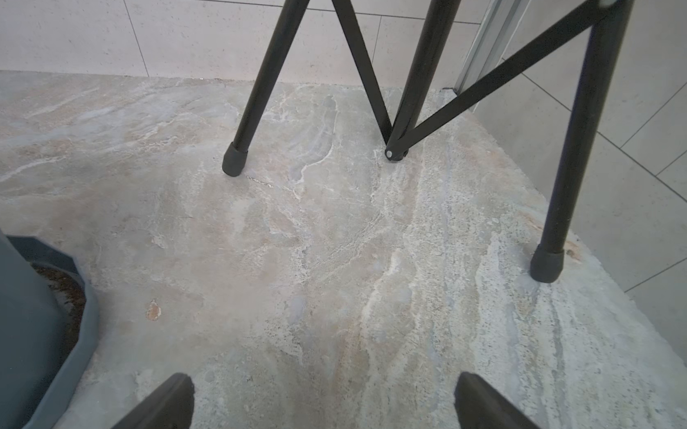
For the surface at column 637, row 69 versus the surface at column 483, row 43, closer to the camera is the surface at column 637, row 69.
The distance separating the surface at column 82, row 148 and the surface at column 399, row 423 is roughly 34.0 cm.
Along the optical axis, the surface at column 535, row 367 is offset behind the surface at column 288, row 388 by 3.2 cm.
The z-distance from the camera to the surface at column 482, row 190 is 28.9 cm.
The camera depth at the surface at column 399, row 423 is 14.3 cm.
